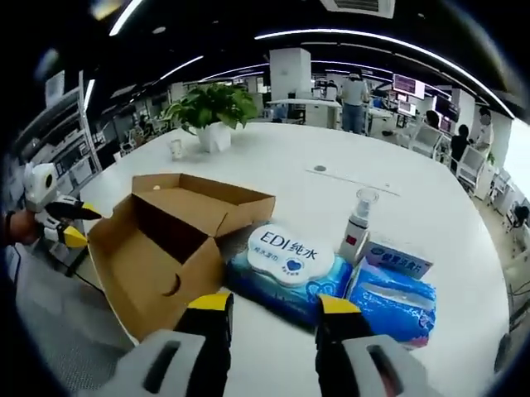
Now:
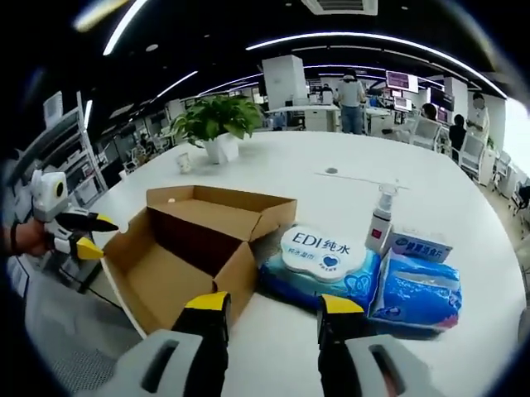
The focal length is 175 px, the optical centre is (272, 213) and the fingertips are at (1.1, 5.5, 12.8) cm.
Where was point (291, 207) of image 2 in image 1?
[268, 203]
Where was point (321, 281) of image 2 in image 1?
[282, 285]
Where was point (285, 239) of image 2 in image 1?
[253, 237]
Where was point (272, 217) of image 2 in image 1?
[246, 213]
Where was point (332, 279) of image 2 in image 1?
[293, 284]
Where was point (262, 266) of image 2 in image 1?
[229, 262]
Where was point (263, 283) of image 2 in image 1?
[229, 279]
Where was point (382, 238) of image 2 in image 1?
[357, 245]
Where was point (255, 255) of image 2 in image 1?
[222, 251]
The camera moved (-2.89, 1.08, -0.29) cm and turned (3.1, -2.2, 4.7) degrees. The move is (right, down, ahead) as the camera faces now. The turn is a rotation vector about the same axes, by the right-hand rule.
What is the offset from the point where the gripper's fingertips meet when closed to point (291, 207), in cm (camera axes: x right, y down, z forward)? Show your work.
In image 1: (268, 203)
Lens distortion: small
Corrected for the turn = (268, 203) rotated by (-3.1, 2.2, -4.7) degrees = (274, 213)
Shift in x = 274 − 291 = -17 px
Pixels from centre = 274 − 272 = 2 px
Depth = (focal length × move right − pixels from centre × move ahead) ÷ shift = (175 × (-2.89) − 2 × (-0.29)) ÷ (-17) = (-505.75 − (-0.58)) ÷ (-17) = -505.17 ÷ (-17) = 29.7 cm
Right of the camera = (x − centre x) × depth ÷ focal length = (291 − 272) × 29.7 ÷ 175 = 3.2 cm
Down from the camera = (y − centre y) × depth ÷ focal length = (207 − 213) × 29.7 ÷ 175 = -1.0 cm
Offset = (right, down, depth) − fingertips = (3.2, -1.0, 29.7) − (1.1, 5.5, 12.8) = (2.1, -6.5, 16.9) cm
Would closing now pinch that exact spot? no
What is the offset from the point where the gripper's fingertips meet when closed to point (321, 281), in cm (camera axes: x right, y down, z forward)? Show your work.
In image 1: (282, 285)
Lens distortion: too large to triangulate
Depth ≈ 17.1 cm
Right of the camera ≈ 5.2 cm
Down from the camera ≈ 7.2 cm
Offset = (right, down, depth) − fingertips = (5.2, 7.2, 17.1) − (1.1, 5.5, 12.8) = (4.1, 1.7, 4.3) cm
Would closing now pinch that exact spot? no
